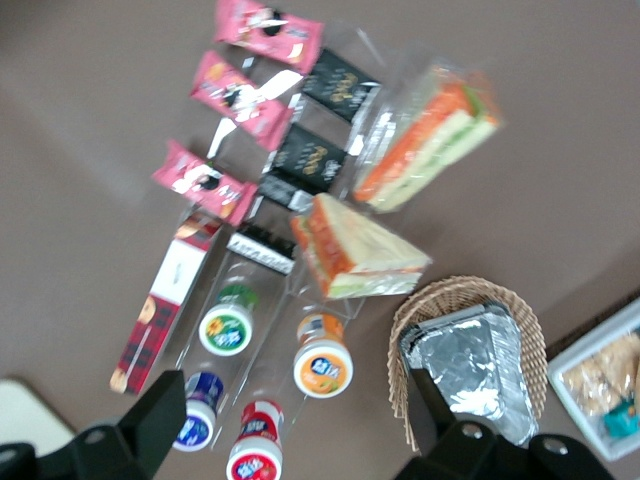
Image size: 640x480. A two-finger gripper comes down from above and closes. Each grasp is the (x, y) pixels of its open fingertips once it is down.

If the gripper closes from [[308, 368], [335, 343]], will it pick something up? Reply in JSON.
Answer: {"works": false, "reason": "too_narrow"}

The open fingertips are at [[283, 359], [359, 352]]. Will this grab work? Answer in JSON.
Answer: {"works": true}

